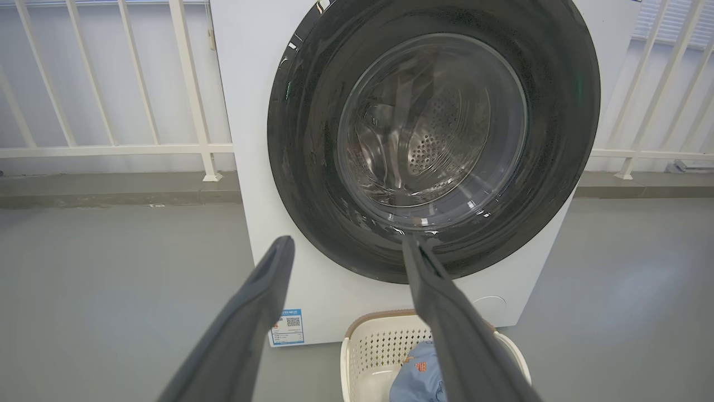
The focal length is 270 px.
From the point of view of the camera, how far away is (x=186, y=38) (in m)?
0.946

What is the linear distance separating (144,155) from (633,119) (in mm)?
2380

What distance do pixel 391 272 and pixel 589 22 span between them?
483 millimetres

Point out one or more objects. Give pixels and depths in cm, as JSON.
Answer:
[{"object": "raised kerb", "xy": [111, 190], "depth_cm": 112.4}, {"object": "door", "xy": [313, 167], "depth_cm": 40.2}]

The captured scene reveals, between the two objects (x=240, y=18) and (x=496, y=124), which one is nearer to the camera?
(x=240, y=18)

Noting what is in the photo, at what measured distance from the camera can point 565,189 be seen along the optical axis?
436mm

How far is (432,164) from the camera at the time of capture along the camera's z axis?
48.6cm

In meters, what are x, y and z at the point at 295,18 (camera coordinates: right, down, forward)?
(-0.074, -0.216, 0.328)

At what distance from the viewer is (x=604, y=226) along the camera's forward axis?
3.686 feet

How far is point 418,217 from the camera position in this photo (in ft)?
1.689

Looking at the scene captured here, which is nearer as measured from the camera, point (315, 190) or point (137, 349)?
point (315, 190)

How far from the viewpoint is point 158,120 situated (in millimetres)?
1120

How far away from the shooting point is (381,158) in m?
0.467

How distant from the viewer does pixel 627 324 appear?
683mm

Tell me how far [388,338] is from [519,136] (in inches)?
17.57

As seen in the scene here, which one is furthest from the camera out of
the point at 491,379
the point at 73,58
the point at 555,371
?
the point at 73,58

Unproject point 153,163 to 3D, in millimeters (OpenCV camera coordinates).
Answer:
(-932, -154, 1242)

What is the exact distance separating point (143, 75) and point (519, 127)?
128.8cm
